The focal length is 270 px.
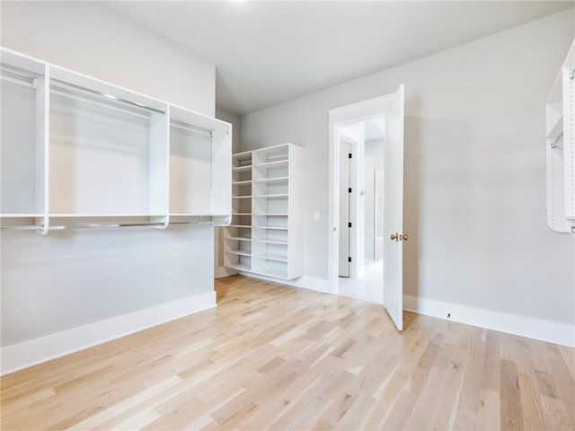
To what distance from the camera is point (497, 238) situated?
2.51 metres

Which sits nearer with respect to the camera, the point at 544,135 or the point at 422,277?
the point at 544,135

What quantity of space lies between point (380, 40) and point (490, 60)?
1047 millimetres

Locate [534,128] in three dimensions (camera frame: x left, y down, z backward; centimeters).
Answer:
(-214, -75, -235)

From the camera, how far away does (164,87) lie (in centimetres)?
267

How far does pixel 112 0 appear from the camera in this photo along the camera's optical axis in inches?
85.4

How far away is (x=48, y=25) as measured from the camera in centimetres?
198

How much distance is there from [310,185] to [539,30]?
2681 millimetres

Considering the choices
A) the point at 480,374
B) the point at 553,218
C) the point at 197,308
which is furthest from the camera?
the point at 197,308

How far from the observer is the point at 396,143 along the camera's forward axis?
2621mm

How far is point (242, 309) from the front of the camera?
2.99m

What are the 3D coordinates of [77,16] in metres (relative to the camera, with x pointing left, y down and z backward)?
(1.64, -1.56, -2.12)

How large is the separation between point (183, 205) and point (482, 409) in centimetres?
283

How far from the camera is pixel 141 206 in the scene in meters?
2.46

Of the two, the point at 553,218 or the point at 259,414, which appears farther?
the point at 553,218

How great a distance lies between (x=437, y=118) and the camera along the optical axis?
2.83m

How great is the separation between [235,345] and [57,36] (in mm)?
2724

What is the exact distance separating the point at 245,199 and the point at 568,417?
13.4 feet

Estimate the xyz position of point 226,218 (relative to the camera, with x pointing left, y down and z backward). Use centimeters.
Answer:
(68, 4, -301)

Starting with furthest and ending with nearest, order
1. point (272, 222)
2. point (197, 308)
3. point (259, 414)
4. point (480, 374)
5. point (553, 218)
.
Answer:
point (272, 222) > point (197, 308) > point (553, 218) > point (480, 374) > point (259, 414)

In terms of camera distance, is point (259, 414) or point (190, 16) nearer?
point (259, 414)

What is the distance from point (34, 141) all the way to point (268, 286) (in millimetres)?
2976

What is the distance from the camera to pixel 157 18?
7.82ft
